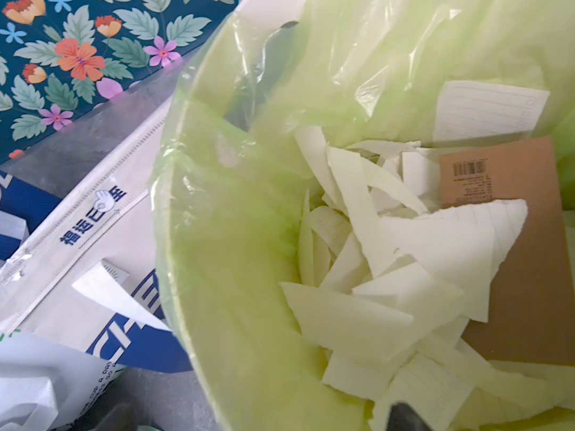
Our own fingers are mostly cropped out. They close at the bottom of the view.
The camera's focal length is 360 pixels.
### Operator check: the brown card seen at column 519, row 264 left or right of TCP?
right

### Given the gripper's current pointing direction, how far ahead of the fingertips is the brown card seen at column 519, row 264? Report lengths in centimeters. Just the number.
14.4

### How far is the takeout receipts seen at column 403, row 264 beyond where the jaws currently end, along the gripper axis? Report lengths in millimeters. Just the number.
158

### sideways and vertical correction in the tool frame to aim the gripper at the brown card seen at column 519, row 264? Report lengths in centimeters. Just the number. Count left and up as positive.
(-18.0, -4.5)

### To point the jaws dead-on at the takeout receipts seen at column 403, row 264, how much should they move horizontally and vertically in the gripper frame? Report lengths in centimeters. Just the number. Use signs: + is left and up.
(-10.9, -5.5)

